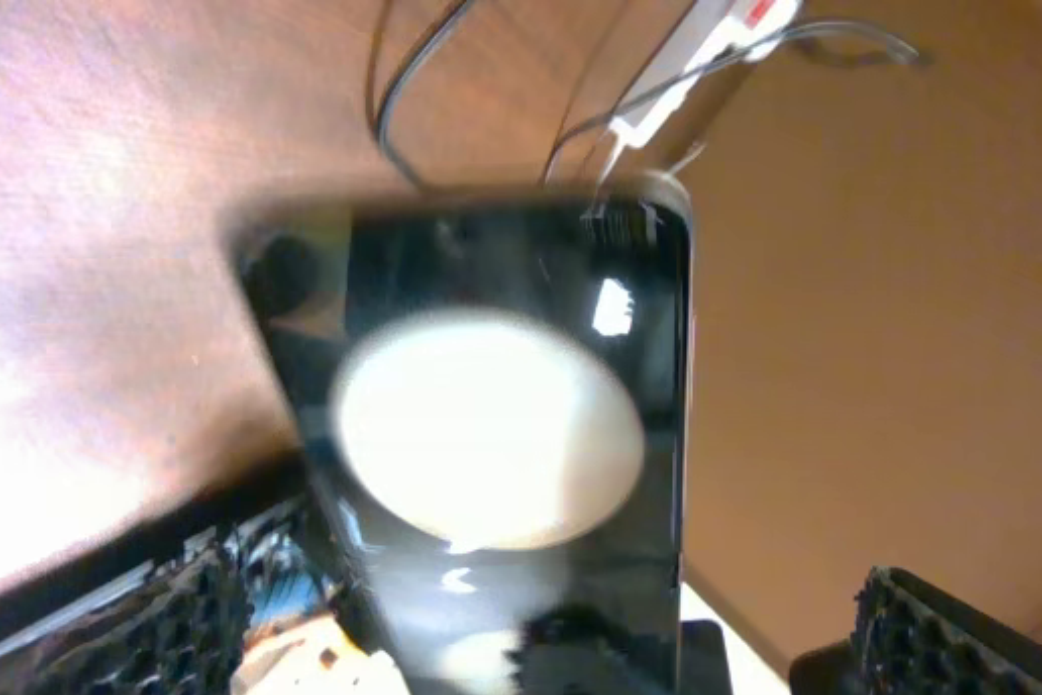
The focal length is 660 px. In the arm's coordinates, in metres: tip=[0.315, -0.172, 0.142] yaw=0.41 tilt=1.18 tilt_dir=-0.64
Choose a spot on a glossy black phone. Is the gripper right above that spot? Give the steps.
Glossy black phone: pixel (505, 407)
Going straight down, the gripper lands at: (264, 337)
Error right in the picture ≈ 0.017 m
Error up in the picture ≈ -0.014 m
Picture right, in the arm's axes = (cos(yaw), sin(yaw)) = (cos(0.41), sin(0.41)) = (0.917, 0.399)
Picture up, in the arm's axes = (-sin(yaw), cos(yaw)) = (-0.399, 0.917)
Move = error right * picture right + error up * picture up = 0.017 * (0.917, 0.399) + (-0.014) * (-0.399, 0.917) = (0.021, -0.006) m
Goal = tip + move = (0.315, -0.172) + (0.021, -0.006) = (0.336, -0.178) m
Distance to move = sqrt(0.021^2 + (-0.006)^2) = 0.022 m
Lined up (within 0.02 m)? 0.022 >= 0.02, so no
